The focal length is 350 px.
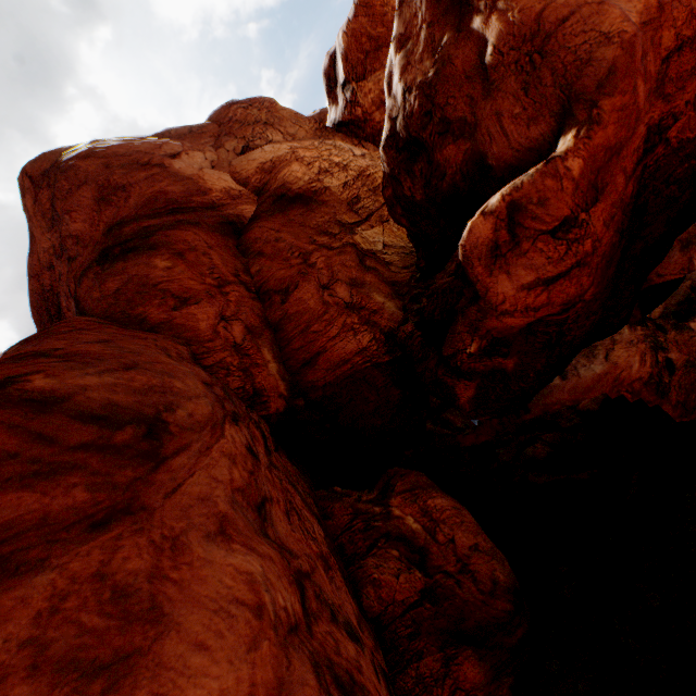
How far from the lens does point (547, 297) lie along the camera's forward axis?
9.07m

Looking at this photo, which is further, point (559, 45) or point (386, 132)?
point (386, 132)

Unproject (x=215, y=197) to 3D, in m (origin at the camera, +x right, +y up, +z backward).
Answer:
(-6.72, 7.66, -17.70)

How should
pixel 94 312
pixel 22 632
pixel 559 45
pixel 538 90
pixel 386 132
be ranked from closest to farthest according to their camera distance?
pixel 22 632
pixel 559 45
pixel 538 90
pixel 386 132
pixel 94 312

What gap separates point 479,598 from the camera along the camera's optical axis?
1091 cm

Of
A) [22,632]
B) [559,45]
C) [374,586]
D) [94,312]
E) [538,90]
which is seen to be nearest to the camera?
[22,632]

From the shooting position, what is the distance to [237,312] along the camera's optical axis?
50.1ft

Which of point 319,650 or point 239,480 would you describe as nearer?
point 319,650

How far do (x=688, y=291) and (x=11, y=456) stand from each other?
77.7 ft

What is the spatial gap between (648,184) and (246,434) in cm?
1412

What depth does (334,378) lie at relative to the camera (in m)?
16.1

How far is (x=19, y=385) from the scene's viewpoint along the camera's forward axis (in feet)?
27.9

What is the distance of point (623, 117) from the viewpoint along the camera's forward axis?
730cm

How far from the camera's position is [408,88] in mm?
10727

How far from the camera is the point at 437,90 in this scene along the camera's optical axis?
9930mm

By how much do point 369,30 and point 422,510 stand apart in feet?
88.0

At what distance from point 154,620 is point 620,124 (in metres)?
13.3

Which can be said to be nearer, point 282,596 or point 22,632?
point 22,632

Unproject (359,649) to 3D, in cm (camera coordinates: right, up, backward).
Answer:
(29, -754, -870)

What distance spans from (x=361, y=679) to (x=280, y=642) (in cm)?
264

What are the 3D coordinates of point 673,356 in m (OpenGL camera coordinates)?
(11.22, -0.28, -11.99)

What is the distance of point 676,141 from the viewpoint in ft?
30.6

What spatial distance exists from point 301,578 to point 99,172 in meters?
21.2
